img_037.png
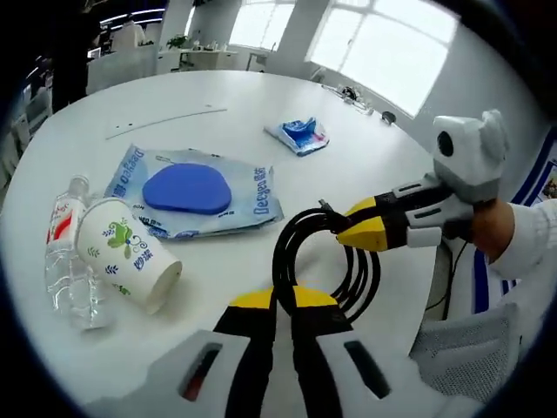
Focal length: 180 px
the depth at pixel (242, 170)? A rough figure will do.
roughly 24 cm
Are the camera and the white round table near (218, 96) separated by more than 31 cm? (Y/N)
Y
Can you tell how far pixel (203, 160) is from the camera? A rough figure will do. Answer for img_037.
roughly 22 cm
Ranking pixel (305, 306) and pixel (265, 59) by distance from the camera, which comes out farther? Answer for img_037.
pixel (265, 59)
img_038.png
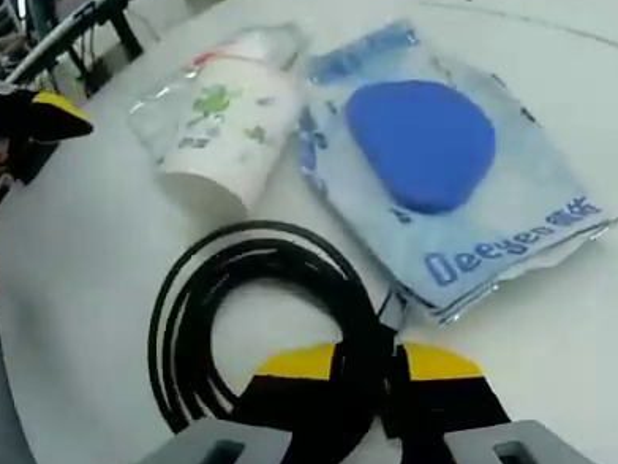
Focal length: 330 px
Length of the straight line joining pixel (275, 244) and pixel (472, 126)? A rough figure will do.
roughly 12 cm
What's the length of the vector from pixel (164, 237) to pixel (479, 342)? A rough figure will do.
roughly 19 cm
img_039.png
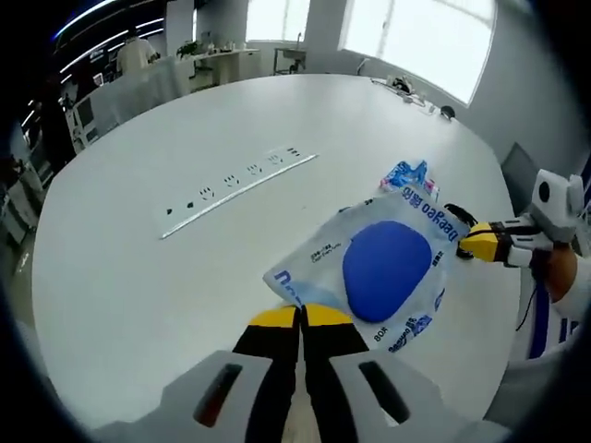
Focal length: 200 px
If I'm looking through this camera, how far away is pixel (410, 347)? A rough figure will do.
roughly 16 cm
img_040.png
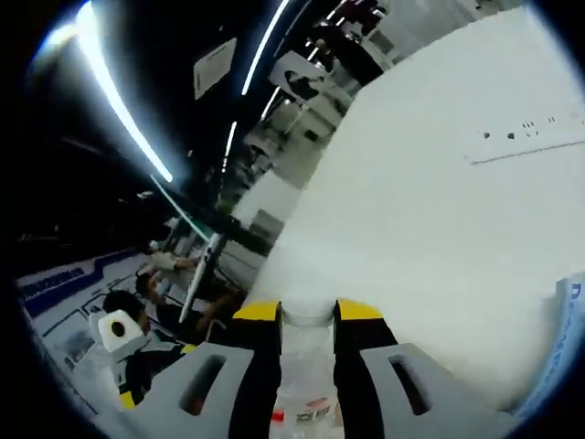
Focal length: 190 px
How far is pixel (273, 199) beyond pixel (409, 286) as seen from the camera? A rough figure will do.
roughly 173 cm
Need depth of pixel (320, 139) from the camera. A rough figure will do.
roughly 426 cm
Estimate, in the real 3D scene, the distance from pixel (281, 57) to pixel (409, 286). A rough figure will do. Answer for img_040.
roughly 558 cm
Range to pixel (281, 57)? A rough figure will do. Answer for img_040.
roughly 382 cm
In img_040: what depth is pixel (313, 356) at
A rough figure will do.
roughly 19 cm
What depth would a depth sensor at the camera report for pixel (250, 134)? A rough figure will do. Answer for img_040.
roughly 476 cm
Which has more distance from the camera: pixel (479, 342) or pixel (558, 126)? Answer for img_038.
pixel (558, 126)
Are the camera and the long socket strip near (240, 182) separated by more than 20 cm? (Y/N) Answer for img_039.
Y
